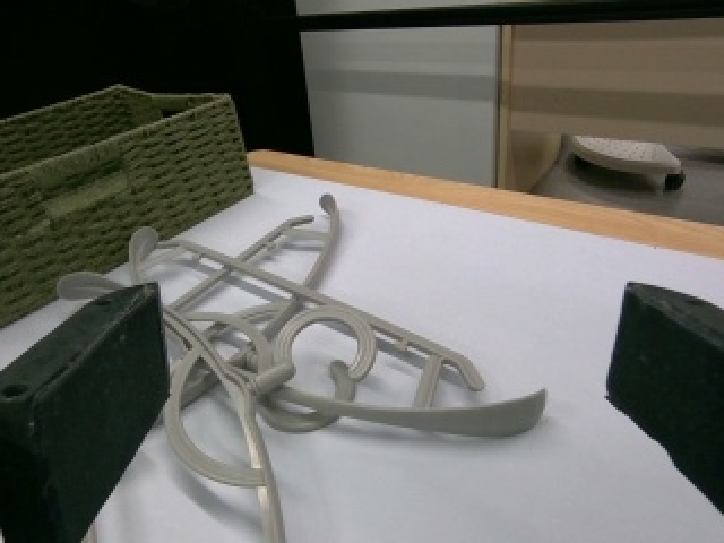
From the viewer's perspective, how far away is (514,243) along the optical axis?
444mm

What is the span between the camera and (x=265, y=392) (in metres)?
0.310

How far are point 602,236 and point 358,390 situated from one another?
11.05 inches

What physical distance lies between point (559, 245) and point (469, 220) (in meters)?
0.090

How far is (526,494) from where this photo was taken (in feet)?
0.819

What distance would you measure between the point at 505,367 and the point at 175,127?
15.78 inches

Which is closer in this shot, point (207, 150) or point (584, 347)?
point (584, 347)

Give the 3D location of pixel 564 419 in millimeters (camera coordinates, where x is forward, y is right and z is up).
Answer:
(284, 115, -85)

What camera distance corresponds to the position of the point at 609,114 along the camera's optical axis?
1.364 m

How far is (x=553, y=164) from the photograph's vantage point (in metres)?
2.015

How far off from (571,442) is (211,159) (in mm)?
451

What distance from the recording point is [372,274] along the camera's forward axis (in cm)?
42.6

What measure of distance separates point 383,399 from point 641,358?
0.235 metres

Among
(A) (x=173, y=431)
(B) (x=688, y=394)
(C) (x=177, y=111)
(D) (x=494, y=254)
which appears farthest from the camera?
(C) (x=177, y=111)

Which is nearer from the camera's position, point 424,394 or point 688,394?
point 688,394

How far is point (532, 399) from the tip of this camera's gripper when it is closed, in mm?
195

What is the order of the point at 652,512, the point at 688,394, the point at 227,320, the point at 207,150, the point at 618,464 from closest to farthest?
the point at 688,394
the point at 652,512
the point at 618,464
the point at 227,320
the point at 207,150

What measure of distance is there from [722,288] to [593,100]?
117.7 centimetres

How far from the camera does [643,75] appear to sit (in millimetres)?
1273

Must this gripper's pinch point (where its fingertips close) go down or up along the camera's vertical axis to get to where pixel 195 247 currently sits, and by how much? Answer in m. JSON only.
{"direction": "up", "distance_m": 0.030}

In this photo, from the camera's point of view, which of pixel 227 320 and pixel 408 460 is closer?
pixel 408 460

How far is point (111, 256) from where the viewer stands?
1.580 feet

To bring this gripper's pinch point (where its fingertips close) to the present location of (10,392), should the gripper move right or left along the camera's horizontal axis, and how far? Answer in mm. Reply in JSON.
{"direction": "left", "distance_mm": 48}

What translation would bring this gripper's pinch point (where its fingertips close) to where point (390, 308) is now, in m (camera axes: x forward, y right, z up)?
(0.272, 0.017, -0.023)

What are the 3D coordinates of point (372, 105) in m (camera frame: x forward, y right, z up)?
(1.721, 0.034, 0.582)

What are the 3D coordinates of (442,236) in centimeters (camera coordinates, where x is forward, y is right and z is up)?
(46.5, 7.5, 3.3)

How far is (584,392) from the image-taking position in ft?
0.977
